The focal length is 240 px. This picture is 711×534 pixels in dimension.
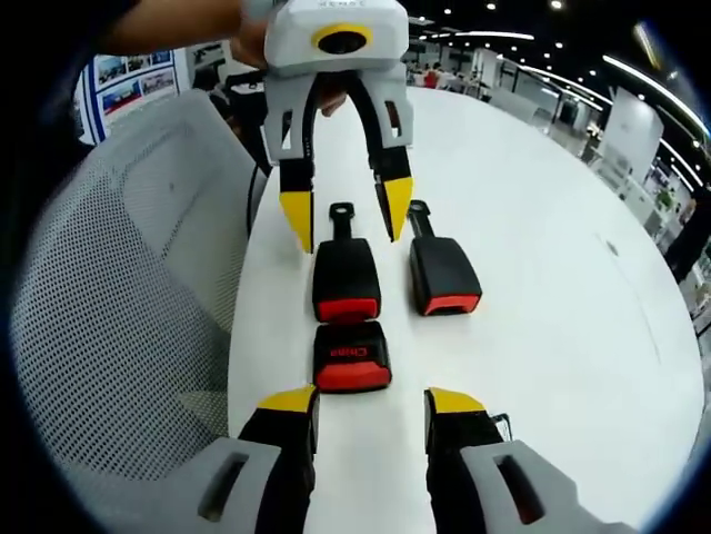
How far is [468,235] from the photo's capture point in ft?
0.868

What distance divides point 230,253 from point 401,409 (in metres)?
0.242

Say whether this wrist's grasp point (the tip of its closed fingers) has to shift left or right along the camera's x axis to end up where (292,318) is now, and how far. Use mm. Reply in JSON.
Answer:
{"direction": "left", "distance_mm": 64}

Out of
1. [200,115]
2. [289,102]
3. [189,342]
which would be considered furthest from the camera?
[200,115]

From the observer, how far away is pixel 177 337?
14.7 centimetres

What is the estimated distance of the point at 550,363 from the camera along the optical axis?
0.166 meters

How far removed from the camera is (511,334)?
18.7 centimetres

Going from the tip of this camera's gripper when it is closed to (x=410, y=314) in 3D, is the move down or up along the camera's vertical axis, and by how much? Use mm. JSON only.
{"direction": "up", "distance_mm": 29}

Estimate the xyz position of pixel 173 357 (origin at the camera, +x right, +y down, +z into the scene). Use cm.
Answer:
(-15.1, 6.5, 13.6)

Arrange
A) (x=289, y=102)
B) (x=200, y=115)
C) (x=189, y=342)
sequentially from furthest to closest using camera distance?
(x=200, y=115) → (x=189, y=342) → (x=289, y=102)

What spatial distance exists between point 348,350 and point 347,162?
0.325 metres

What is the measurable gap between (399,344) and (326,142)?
42.2 cm

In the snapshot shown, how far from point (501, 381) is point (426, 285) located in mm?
109

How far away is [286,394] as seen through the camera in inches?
3.59

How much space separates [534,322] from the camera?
19.4 cm

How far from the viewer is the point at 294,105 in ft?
0.390

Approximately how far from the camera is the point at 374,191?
12.23 inches

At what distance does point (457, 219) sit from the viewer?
0.922ft

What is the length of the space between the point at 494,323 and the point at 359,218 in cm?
18.9

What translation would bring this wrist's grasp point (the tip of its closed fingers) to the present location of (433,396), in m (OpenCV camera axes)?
(0.029, -0.005, -0.028)

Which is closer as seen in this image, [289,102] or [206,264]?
[289,102]

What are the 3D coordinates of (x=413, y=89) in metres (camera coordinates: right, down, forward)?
(0.306, -1.115, 1.062)

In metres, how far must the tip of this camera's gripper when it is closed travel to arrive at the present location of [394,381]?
0.049

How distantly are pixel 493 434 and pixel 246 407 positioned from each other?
0.549 feet

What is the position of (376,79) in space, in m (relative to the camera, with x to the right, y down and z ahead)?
(0.009, -0.133, 0.119)

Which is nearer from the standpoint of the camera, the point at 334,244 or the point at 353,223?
the point at 334,244
